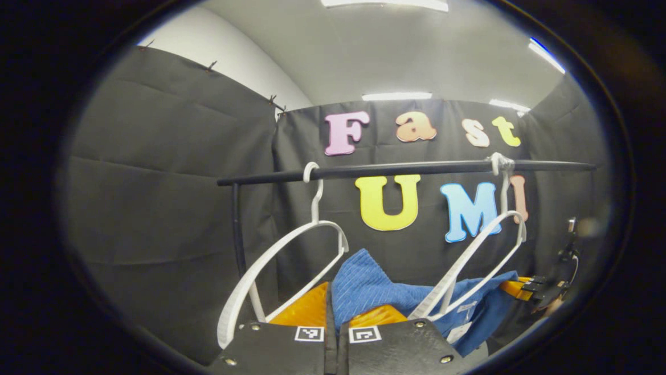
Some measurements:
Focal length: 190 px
the rail @ x=401, y=169 or point x=331, y=204 nearer to camera
the rail @ x=401, y=169
dist point x=456, y=145 to the rail @ x=401, y=169? A rough figure will do.
0.88 m
What's the depth of point x=413, y=134 in this frame? A rough figure will do.
0.93 m
farther from camera: point x=456, y=145 than point x=418, y=266? Answer yes or no.
yes
If I'm looking through this camera, how far away is point x=483, y=202? A rough figure will do.
0.68 m
In this photo, does point x=461, y=241 lie less than 0.5 m from the point the shot was taken from? Answer yes or no.
no
